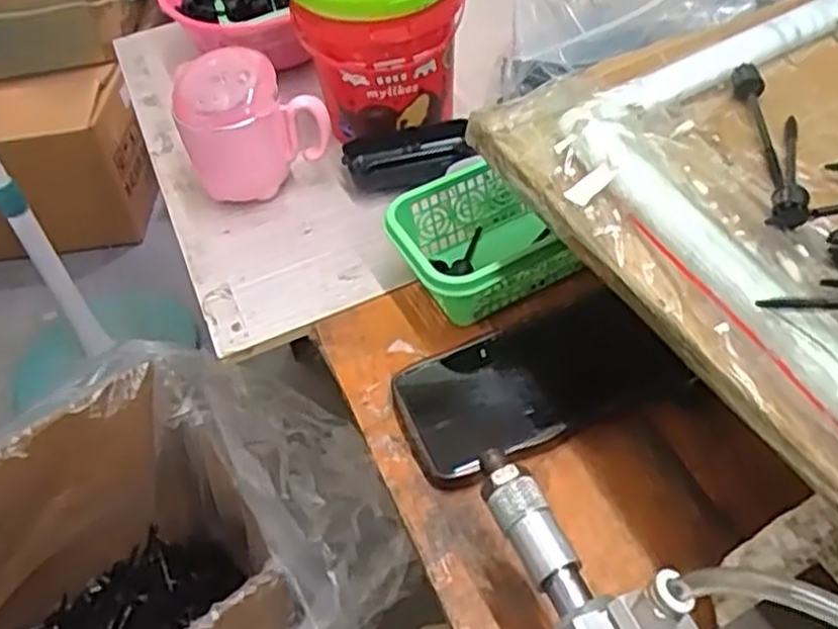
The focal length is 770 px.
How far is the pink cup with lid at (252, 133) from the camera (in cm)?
59.5
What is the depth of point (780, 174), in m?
0.368
